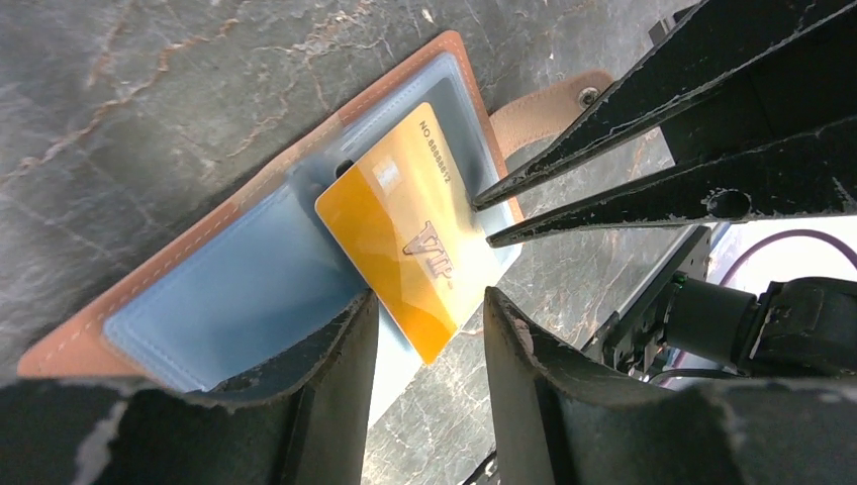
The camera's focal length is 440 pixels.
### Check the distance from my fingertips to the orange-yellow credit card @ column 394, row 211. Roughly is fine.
0.03 m

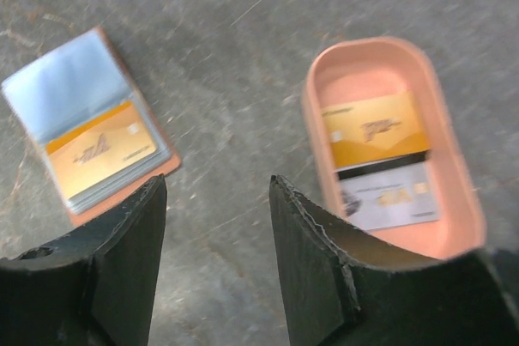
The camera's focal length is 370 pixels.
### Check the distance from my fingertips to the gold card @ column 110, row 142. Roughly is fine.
0.19 m

